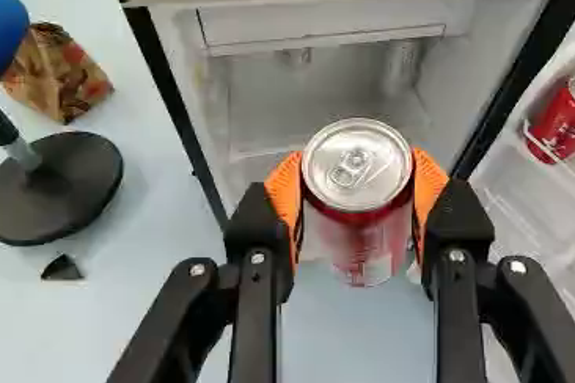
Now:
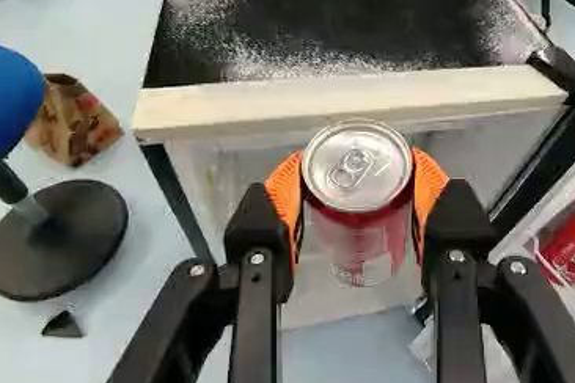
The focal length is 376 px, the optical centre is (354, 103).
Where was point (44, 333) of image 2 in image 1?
[44, 277]
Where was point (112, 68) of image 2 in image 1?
[97, 24]
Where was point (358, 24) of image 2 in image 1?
out of view
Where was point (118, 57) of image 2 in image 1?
[104, 18]
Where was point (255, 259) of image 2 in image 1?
on the gripper
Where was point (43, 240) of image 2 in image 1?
[38, 187]
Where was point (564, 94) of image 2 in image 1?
out of view
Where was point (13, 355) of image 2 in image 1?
[13, 298]
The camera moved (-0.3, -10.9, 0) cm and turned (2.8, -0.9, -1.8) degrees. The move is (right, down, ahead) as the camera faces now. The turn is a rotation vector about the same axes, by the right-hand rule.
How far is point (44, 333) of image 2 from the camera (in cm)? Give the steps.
Same point in image 1: (44, 277)
Lens distortion: too large to triangulate
Depth ≈ 83.6 cm
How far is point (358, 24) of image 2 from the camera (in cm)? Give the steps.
Same point in image 1: out of view, so can't triangulate
Depth ≈ 45.6 cm
